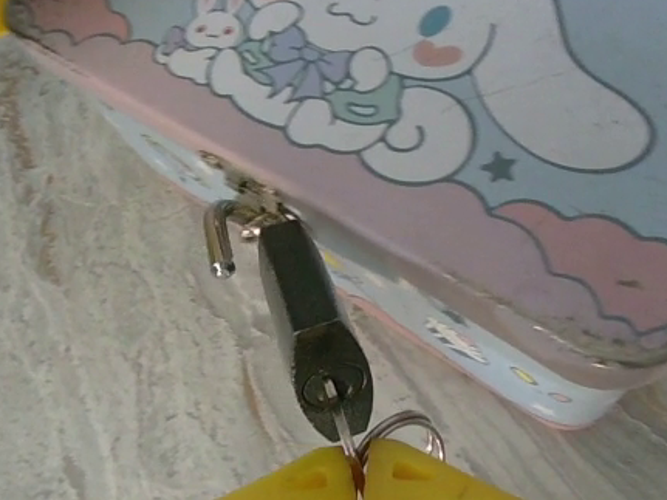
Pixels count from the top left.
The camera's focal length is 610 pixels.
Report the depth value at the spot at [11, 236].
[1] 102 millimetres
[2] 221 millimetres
[2]
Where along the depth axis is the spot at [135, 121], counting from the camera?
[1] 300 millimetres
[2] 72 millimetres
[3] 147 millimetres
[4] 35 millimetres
[3]
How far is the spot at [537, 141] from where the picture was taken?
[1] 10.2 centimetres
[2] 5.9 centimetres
[1]
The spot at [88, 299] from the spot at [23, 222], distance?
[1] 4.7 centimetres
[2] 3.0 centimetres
[1]
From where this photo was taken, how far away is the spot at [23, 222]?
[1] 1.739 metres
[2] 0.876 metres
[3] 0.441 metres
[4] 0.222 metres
[4]
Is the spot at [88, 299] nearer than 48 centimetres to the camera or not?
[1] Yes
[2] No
[1]
